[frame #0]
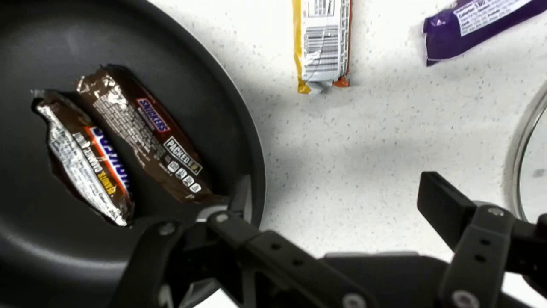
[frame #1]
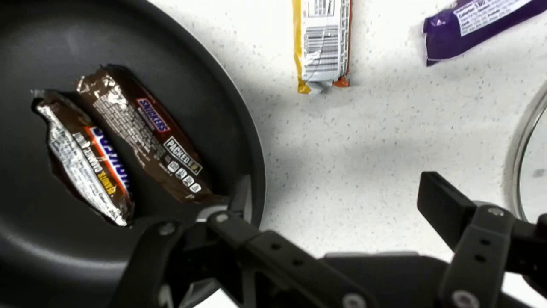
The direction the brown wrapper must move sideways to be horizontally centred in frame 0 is right.
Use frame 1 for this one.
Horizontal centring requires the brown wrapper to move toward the right.
